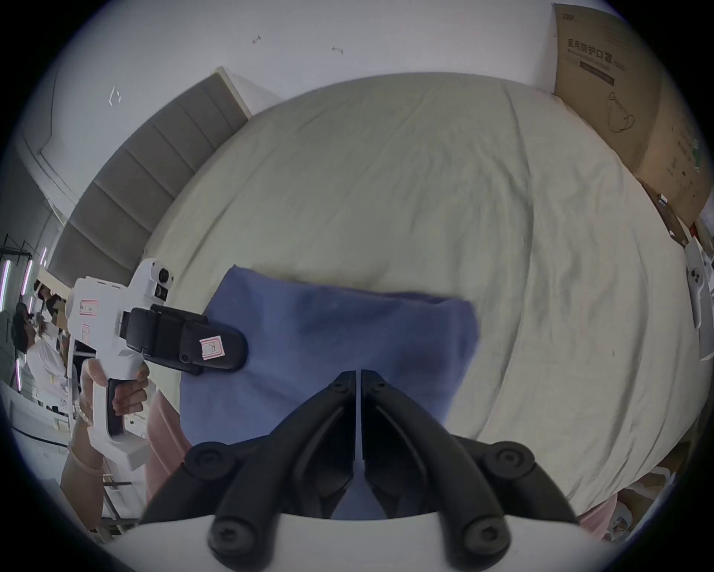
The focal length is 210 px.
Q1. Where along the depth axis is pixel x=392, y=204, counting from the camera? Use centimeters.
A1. 22.5cm

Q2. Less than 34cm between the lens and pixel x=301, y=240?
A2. Yes

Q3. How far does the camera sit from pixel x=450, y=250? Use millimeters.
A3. 184mm

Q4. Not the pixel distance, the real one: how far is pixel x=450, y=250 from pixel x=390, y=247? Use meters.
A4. 0.058m

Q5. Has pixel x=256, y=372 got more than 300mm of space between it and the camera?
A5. No

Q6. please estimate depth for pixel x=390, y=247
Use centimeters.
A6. 20.2cm

